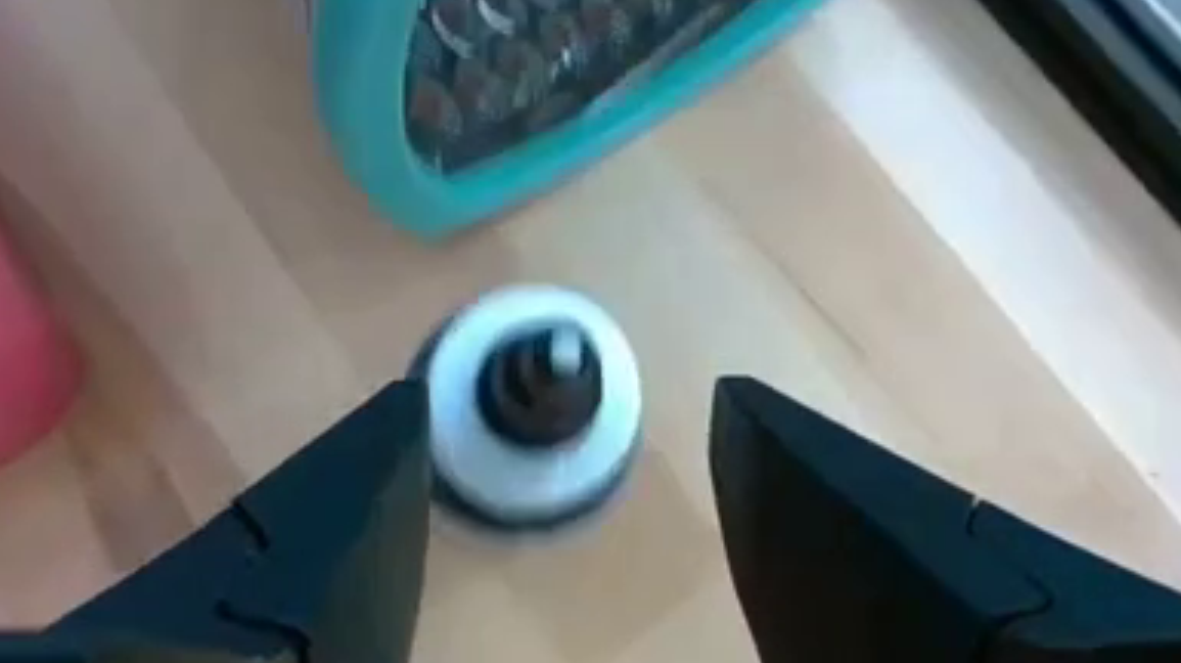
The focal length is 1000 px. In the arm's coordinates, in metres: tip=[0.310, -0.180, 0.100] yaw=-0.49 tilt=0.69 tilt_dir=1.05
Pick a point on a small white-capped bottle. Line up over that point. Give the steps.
Small white-capped bottle: pixel (535, 406)
Where the gripper would land: (583, 444)
Error right in the picture ≈ -0.006 m
Error up in the picture ≈ 0.003 m
Picture right, in the arm's axes = (cos(yaw), sin(yaw)) = (cos(-0.49), sin(-0.49)) = (0.882, -0.471)
Picture up, in the arm's axes = (-sin(yaw), cos(yaw)) = (0.471, 0.882)
Move = error right · picture right + error up · picture up = -0.006 · (0.882, -0.471) + 0.003 · (0.471, 0.882) = (-0.004, 0.005) m
Target = tip + move = (0.310, -0.180) + (-0.004, 0.005) = (0.306, -0.175) m
Distance to move = √((-0.004)² + 0.005²) = 0.006 m
Lined up before the move (within 0.02 m)? 0.006 < 0.02, so yes
